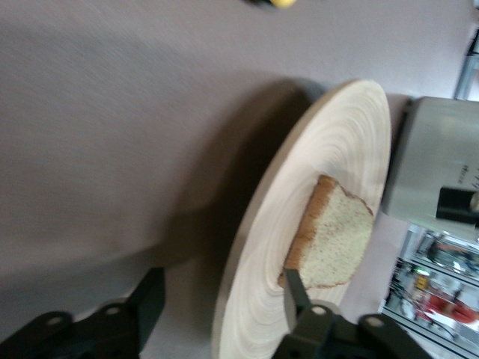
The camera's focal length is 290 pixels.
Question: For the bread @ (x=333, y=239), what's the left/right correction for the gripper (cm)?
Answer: Right: 10.2 centimetres

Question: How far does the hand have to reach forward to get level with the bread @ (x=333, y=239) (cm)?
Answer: About 12.7 centimetres

